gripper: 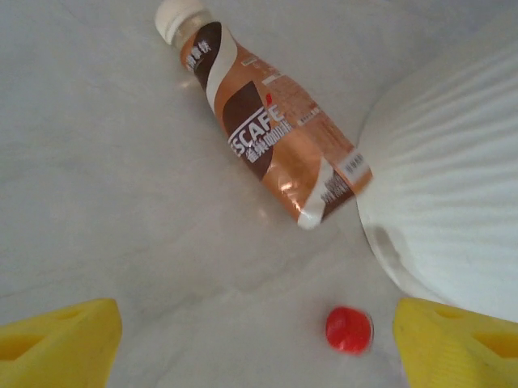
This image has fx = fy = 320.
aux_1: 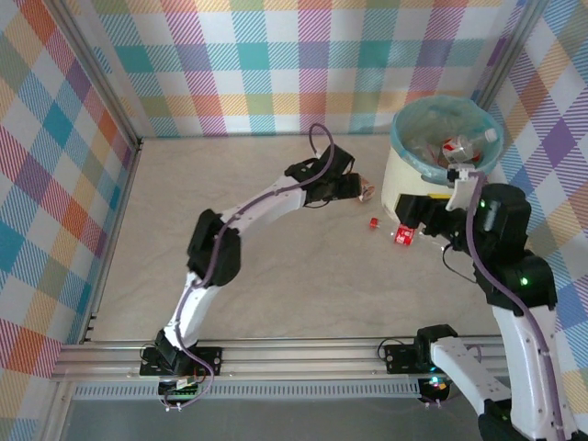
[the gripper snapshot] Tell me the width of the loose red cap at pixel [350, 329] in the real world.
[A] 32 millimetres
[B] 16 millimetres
A
